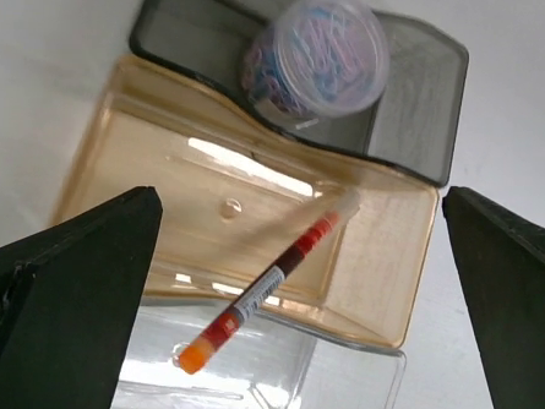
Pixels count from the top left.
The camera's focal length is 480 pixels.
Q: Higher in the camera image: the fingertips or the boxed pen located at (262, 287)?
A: The fingertips are higher in the camera image.
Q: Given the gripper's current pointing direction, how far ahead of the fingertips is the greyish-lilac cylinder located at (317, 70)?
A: I'd say 87mm.
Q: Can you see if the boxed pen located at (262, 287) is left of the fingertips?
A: Yes
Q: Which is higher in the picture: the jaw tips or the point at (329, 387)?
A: In the picture, the jaw tips appear higher than the point at (329, 387).
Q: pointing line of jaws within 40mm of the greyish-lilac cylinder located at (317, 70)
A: Yes
